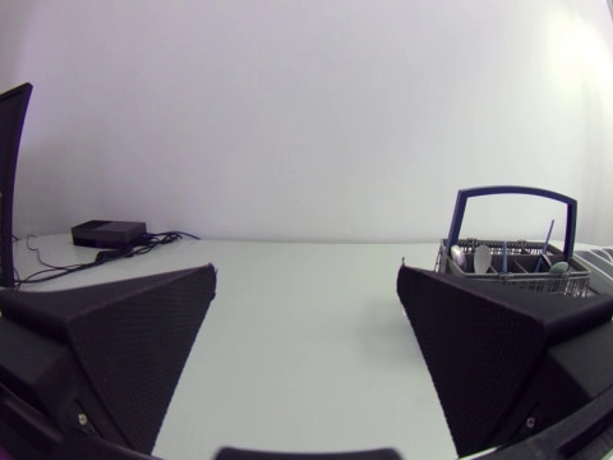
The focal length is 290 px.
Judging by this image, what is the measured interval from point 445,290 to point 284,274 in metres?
0.536

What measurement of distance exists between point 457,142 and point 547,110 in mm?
418

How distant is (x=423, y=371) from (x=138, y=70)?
40.24 inches

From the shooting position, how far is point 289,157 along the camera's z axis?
0.762 metres

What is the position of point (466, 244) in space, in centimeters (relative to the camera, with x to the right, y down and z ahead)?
(25.7, 2.8, 41.6)

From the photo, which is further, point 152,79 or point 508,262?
point 152,79

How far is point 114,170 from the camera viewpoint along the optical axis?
786mm

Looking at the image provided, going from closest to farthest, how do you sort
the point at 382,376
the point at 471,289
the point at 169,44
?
the point at 471,289
the point at 382,376
the point at 169,44

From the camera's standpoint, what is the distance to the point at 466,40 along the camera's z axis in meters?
0.635

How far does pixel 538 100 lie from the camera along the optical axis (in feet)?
2.181

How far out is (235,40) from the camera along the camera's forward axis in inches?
26.44

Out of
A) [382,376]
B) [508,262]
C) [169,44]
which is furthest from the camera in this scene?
[169,44]

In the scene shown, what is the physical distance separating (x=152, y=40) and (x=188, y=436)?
98.0 centimetres

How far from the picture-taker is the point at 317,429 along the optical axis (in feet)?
0.759

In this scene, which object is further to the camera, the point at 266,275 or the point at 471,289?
the point at 266,275

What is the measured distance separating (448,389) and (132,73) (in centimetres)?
101.9

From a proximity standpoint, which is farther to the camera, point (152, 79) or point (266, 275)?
point (152, 79)

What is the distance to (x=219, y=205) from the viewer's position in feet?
2.640

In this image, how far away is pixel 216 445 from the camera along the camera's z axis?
20.4cm

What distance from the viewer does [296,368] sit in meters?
0.323

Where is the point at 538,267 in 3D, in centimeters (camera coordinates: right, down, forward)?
(35.0, 6.5, 33.3)

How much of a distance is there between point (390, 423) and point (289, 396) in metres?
0.110

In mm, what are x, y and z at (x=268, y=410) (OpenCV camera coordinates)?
(-38, 187, 255)
